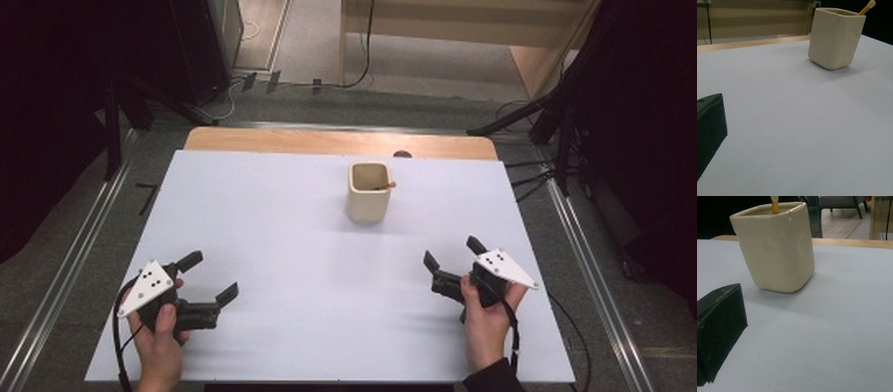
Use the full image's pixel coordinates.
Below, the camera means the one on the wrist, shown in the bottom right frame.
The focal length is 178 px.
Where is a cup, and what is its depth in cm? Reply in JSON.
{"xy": [776, 246], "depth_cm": 21.0}
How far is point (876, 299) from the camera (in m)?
0.227
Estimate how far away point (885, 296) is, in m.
0.228
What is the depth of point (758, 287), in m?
0.272
